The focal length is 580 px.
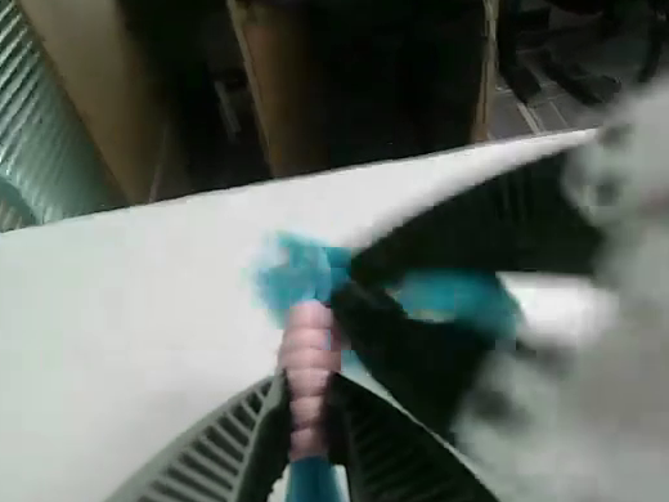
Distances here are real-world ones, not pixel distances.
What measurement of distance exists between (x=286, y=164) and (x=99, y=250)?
1.063 meters

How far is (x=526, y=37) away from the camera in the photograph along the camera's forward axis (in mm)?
2270

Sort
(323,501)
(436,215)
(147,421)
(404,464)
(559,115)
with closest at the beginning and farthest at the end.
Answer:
(404,464) < (323,501) < (436,215) < (147,421) < (559,115)

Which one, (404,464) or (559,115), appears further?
(559,115)

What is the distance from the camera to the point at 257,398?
0.122 metres

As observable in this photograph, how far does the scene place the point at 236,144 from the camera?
2.083 m

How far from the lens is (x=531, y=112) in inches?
75.04

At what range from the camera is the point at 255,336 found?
411mm

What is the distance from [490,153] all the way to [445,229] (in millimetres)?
394

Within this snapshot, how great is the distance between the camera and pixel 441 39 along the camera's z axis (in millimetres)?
1218

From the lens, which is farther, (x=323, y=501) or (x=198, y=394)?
(x=198, y=394)

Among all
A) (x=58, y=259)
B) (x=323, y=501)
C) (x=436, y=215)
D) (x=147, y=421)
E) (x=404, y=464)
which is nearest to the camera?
(x=404, y=464)

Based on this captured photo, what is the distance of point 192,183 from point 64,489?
1.674 m

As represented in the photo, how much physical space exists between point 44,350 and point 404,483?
0.413 metres

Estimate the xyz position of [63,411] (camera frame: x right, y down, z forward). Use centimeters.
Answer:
(-18.3, 10.8, 39.1)

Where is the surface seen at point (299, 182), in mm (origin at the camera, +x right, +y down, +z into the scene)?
(-33, -64, 541)

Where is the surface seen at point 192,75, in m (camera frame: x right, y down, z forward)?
(-0.501, -0.618, 2.068)

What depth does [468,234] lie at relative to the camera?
0.504 ft

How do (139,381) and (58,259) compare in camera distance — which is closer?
(139,381)

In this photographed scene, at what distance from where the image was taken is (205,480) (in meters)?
0.094

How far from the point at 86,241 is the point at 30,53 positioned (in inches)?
33.72

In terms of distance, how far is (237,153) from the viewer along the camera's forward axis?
80.31 inches

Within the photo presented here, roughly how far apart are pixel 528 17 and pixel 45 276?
87.94 inches
